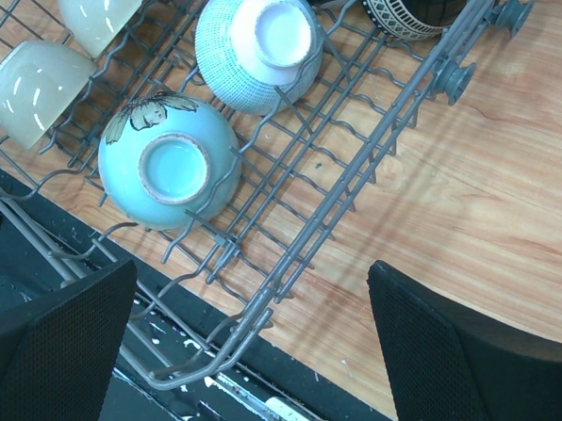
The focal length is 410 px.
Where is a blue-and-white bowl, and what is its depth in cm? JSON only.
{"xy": [257, 34], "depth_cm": 29.9}
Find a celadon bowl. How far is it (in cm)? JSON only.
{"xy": [169, 139], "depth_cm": 29.1}
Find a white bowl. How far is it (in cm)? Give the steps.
Location: (41, 75)
Edges: (0, 123), (66, 47)
Span in pixels = sqrt((66 - 0)**2 + (123 - 47)**2) = 101 px
Physical span ~ 9.5 cm
Distance from the camera = focal length * physical span / span in pixels = 410 * 9.5 / 101 = 38.6 cm
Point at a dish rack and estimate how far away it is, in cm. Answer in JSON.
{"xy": [107, 86], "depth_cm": 44.8}
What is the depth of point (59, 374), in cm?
9.6
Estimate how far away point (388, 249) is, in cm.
32.9
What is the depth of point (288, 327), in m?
0.34
